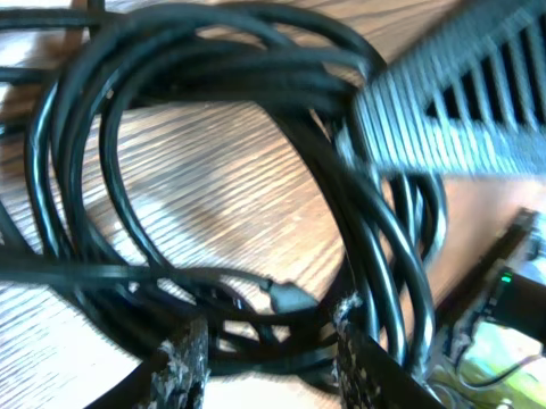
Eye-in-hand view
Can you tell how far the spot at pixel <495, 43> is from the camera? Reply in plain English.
The depth is 7.7 centimeters.
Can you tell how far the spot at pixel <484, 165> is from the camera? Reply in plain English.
The depth is 8.1 centimeters.
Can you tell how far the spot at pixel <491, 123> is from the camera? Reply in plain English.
The depth is 7.9 centimeters.
